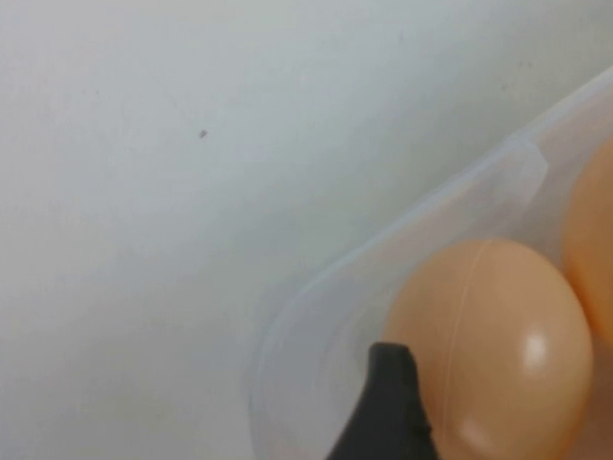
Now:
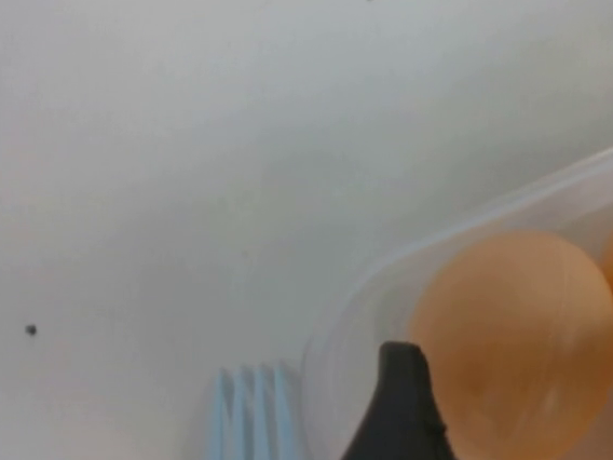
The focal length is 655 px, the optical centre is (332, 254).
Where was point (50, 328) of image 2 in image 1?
out of view
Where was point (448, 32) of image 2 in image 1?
[284, 141]
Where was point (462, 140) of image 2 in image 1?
[328, 236]
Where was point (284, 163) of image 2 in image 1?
[174, 313]
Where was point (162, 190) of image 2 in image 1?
[71, 378]
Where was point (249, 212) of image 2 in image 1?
[156, 371]
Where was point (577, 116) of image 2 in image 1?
[425, 176]
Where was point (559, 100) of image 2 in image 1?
[404, 168]
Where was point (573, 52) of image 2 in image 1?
[401, 119]
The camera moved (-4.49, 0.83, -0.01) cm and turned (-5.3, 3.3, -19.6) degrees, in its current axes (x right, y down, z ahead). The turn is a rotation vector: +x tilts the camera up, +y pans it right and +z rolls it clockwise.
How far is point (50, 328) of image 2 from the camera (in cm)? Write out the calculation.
In image 1: out of view, so can't triangulate
Depth ≈ 19.6 cm
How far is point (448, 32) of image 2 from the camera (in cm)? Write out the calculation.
In image 1: (284, 141)
Lens distortion: small
Corrected for the turn = (284, 141) rotated by (5.3, -3.3, 19.6) degrees = (297, 62)
Disparity in x = 297 − 448 = -151 px
Pixels from centre = 297 − 332 = -35 px
Depth = (focal length × move right − pixels from centre × move ahead) ÷ disparity = (655 × (-4.49) − (-35) × (-0.01)) ÷ (-151) = (-2940.95 − 0.35) ÷ (-151) = -2941.3 ÷ (-151) = 19.5 cm
